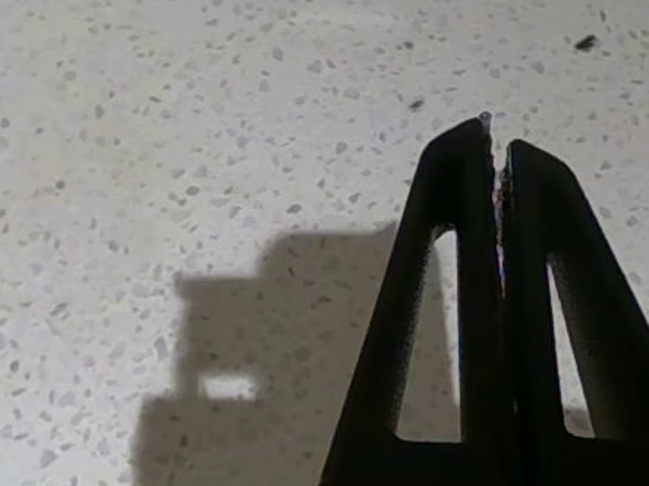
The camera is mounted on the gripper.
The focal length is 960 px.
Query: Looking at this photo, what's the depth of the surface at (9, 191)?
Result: 274 mm
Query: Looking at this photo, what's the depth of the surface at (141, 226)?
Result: 269 mm
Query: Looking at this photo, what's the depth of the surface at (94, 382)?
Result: 254 mm
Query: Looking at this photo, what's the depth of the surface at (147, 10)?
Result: 295 mm
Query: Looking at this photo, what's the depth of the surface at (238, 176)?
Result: 274 mm
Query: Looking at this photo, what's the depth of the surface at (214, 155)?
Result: 276 mm
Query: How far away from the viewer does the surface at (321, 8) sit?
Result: 294 mm
